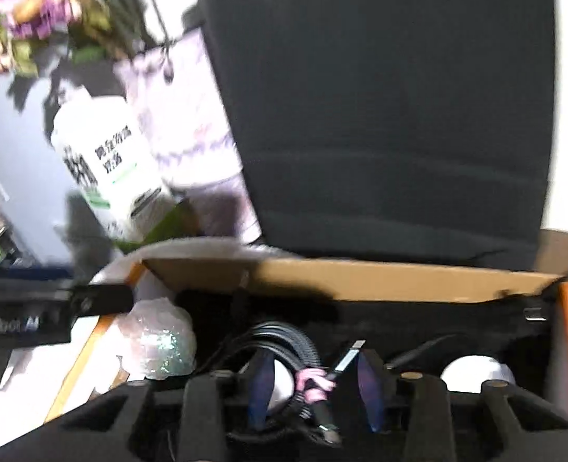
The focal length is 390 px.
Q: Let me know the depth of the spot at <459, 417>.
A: In this image, the depth of the spot at <459, 417> is roughly 7.6 centimetres.
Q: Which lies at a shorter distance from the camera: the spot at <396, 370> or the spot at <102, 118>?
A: For the spot at <396, 370> versus the spot at <102, 118>, closer to the camera is the spot at <396, 370>.
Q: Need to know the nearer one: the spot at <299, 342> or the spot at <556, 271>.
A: Out of the spot at <299, 342> and the spot at <556, 271>, closest to the camera is the spot at <299, 342>.
